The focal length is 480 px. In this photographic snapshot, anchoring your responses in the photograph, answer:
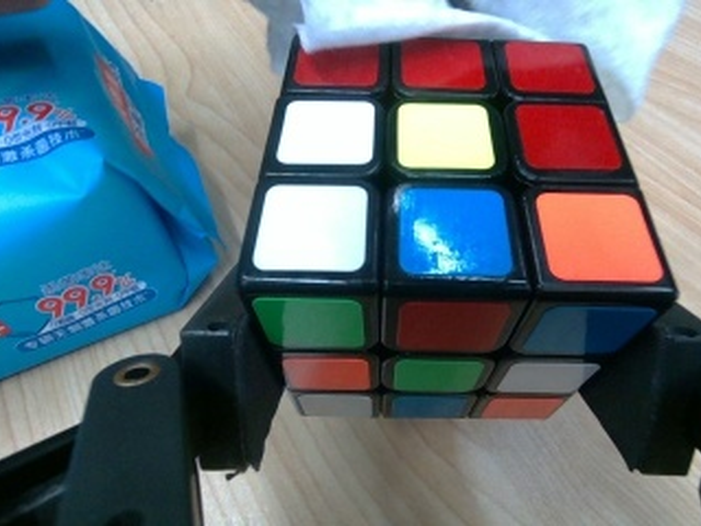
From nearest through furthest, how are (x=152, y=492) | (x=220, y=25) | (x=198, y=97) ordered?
(x=152, y=492)
(x=198, y=97)
(x=220, y=25)

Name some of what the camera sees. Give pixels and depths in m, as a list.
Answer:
- scrambled puzzle cube (452, 220): 0.056 m
- blue wet-wipe pack (33, 198): 0.122 m

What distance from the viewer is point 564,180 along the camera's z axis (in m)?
0.060

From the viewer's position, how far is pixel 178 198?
148mm

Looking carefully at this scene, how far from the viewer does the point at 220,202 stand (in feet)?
0.680

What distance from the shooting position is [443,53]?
0.073 m

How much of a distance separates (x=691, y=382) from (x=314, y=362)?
5.1cm

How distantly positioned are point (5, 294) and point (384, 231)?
12.2 cm

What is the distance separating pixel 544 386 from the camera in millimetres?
75

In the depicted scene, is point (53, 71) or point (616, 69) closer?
point (616, 69)

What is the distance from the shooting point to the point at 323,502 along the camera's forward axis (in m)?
0.134

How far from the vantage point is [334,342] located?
65 millimetres

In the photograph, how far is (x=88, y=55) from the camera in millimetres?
164

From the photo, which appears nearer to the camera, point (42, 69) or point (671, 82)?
point (42, 69)

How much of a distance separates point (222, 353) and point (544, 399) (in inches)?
2.13

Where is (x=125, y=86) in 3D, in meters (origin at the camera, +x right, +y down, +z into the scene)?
(-0.085, -0.067, 0.185)

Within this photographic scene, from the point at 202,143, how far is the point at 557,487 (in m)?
0.204

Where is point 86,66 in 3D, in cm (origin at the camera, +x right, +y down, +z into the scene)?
(-8.5, -6.3, 15.7)
